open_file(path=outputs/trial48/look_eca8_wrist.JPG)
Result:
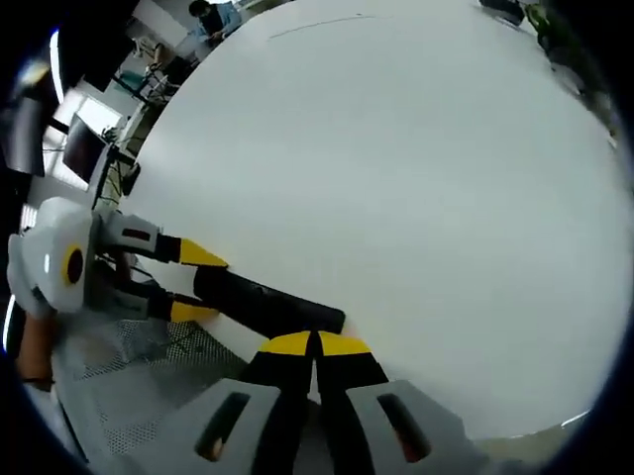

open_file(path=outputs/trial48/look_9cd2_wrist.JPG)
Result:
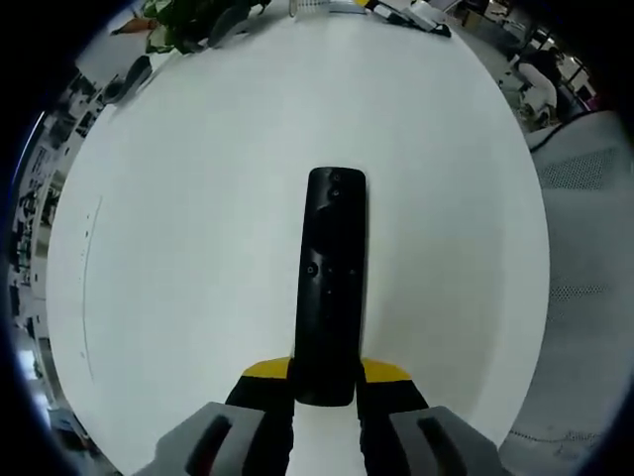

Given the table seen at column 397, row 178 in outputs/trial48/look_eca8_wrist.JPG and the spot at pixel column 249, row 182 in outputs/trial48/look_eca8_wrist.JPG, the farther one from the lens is the spot at pixel column 249, row 182 in outputs/trial48/look_eca8_wrist.JPG.
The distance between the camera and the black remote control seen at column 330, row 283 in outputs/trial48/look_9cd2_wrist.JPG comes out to 111 mm.
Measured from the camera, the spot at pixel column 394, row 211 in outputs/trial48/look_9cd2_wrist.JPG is 139 mm away.
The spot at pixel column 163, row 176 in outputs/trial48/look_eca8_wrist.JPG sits 309 mm from the camera.
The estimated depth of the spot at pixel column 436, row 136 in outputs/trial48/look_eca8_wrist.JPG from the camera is 137 mm.
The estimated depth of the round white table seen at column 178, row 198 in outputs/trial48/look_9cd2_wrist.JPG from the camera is 146 mm.
